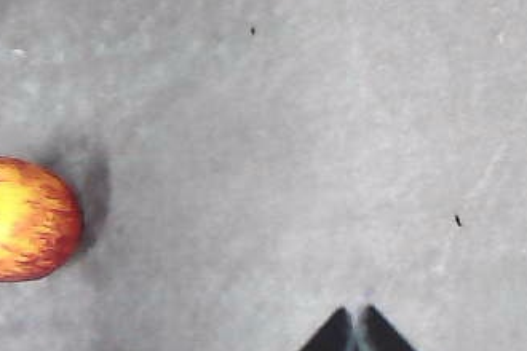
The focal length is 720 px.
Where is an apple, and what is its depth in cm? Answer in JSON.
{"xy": [7, 220], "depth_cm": 39.3}
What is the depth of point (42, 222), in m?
0.40
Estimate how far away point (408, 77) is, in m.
0.36
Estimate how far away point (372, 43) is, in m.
0.37
